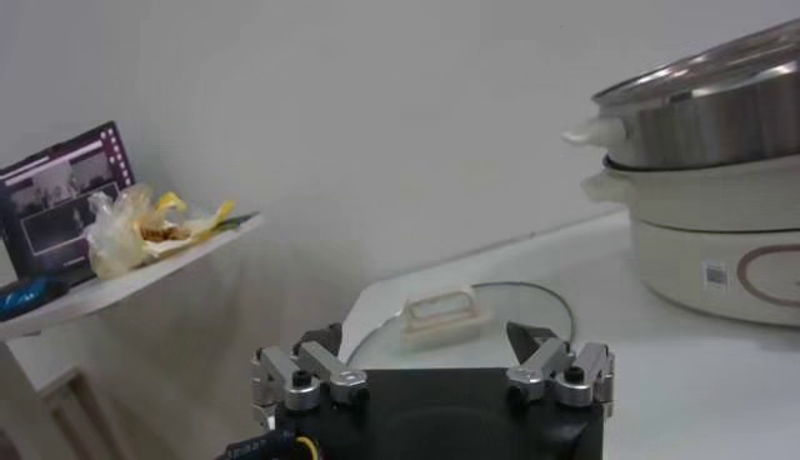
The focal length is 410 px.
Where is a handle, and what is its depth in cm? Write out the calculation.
Location: (601, 131)
Endpoints: (563, 132), (626, 132)
Span in the image = 626 − 563 = 63 px
True span ≈ 6.5 cm
Depth = focal length × true span ÷ span in the image = 410 × 6.5 ÷ 63 = 42.3 cm
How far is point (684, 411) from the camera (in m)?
0.30
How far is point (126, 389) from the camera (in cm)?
109.4
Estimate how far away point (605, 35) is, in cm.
64.8
